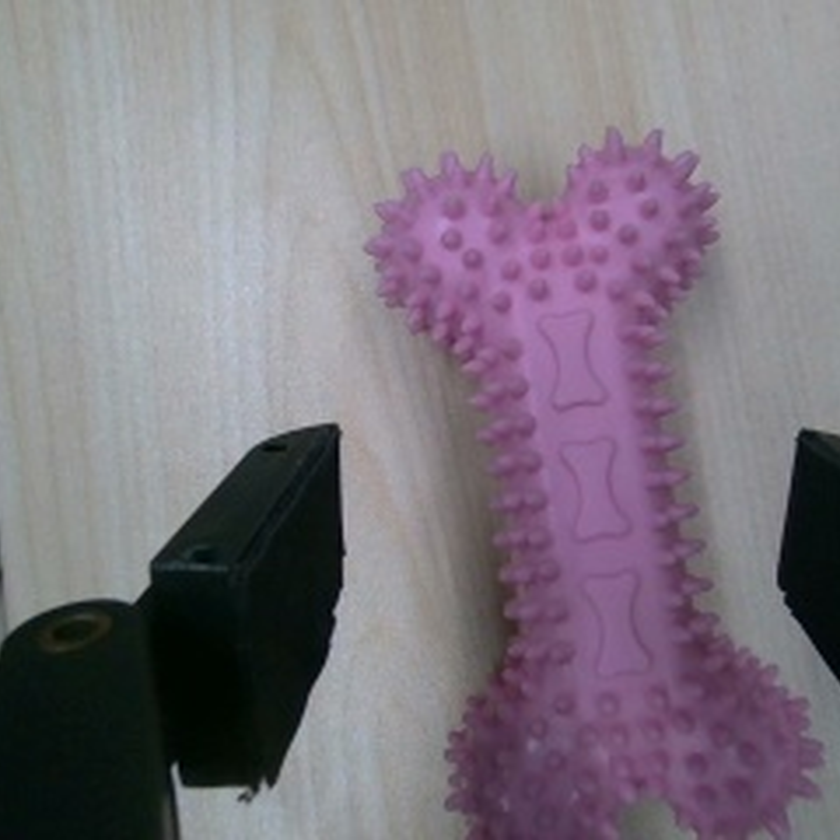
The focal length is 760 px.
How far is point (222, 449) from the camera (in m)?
0.148
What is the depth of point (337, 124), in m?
0.154
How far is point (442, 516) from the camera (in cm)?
14.7
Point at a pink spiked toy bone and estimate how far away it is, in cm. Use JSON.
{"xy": [631, 708], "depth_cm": 11.5}
